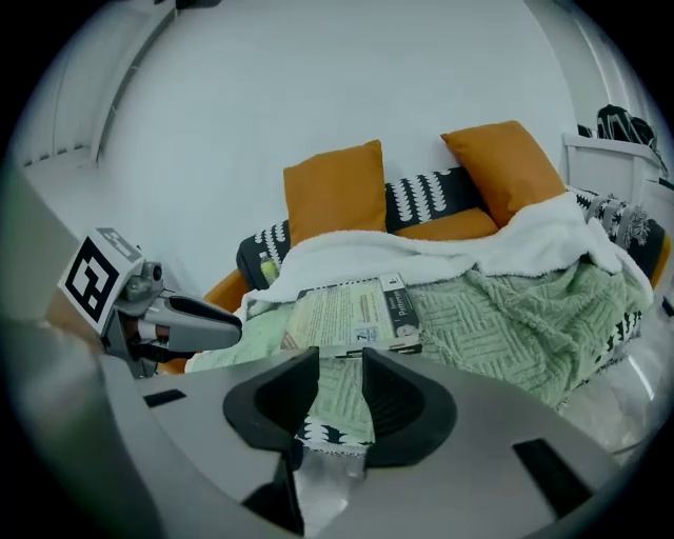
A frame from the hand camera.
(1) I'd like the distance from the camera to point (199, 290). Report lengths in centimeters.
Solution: Roughly 111.1 cm.
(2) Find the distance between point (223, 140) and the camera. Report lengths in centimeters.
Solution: About 54.2 cm from the camera.
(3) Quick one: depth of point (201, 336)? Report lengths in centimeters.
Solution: Close to 12.1 cm.
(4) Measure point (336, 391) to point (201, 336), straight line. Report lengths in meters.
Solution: The distance is about 0.221 m.
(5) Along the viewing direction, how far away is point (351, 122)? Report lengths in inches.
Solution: 18.7 in from the camera.
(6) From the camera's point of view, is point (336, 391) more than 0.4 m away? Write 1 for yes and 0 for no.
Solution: 0
